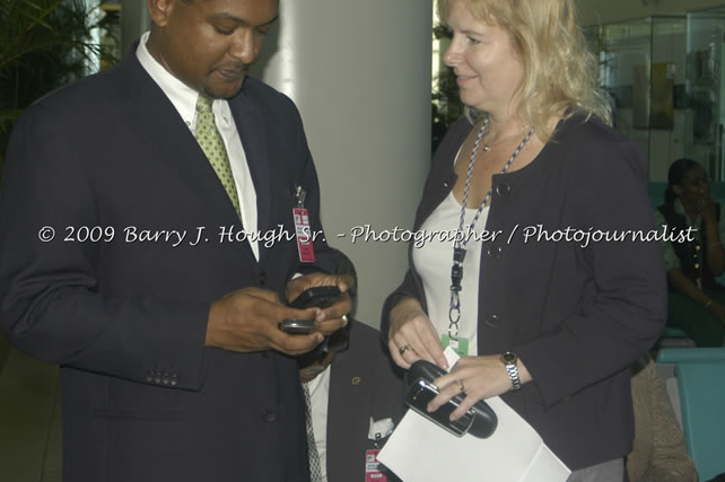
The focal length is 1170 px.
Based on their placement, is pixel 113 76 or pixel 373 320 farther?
pixel 373 320

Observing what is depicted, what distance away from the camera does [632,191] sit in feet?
6.56

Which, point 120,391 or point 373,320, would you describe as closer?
point 120,391

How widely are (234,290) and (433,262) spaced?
0.43 metres

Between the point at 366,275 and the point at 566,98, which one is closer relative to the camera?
the point at 566,98

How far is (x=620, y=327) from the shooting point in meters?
1.99

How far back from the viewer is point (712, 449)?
3.66 meters

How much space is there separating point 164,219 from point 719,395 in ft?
7.86

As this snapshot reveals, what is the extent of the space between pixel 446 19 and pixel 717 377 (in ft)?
6.58

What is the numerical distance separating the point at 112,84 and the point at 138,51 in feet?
0.37

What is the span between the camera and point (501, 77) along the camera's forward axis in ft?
6.96

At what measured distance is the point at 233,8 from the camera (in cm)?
193

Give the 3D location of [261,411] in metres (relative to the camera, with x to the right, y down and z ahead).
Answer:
(-0.17, 0.29, 1.98)

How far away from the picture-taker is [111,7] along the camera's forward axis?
38598mm

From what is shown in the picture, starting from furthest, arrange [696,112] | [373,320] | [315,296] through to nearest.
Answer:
[696,112], [373,320], [315,296]

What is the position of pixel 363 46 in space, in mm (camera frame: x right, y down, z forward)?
(2, -718, 4309)

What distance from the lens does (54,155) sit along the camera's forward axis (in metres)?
1.82

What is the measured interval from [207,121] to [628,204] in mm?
743

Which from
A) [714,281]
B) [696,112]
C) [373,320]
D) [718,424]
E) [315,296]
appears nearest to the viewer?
[315,296]

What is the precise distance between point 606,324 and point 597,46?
15.1 meters

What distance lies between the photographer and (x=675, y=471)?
135 inches

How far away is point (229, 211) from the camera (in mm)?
1921

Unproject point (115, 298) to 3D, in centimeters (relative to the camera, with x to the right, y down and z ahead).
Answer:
(-39, 9, 185)
